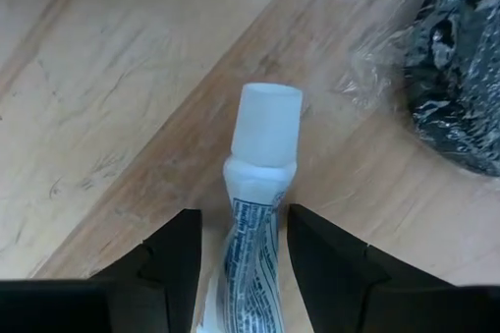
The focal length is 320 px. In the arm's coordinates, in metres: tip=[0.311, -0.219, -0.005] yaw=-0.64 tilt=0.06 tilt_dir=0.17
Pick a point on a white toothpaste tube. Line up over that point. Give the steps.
White toothpaste tube: pixel (243, 305)
Where the gripper would land: (243, 214)
Offset right in the picture ≈ -0.002 m
Offset up in the picture ≈ -0.020 m
Picture right, in the arm's axes = (cos(yaw), sin(yaw)) = (cos(-0.64), sin(-0.64)) = (0.802, -0.597)
Picture up, in the arm's axes = (-sin(yaw), cos(yaw)) = (0.597, 0.802)
Move = offset right × picture right + offset up × picture up = -0.002 × (0.802, -0.597) + (-0.020) × (0.597, 0.802) = (-0.014, -0.015) m
Goal = tip + move = (0.311, -0.219) + (-0.014, -0.015) = (0.297, -0.234) m
Length of the move = √((-0.014)² + (-0.015)²) = 0.021 m
Lined up before moving (within 0.02 m)? 0.021 ≥ 0.02, so no
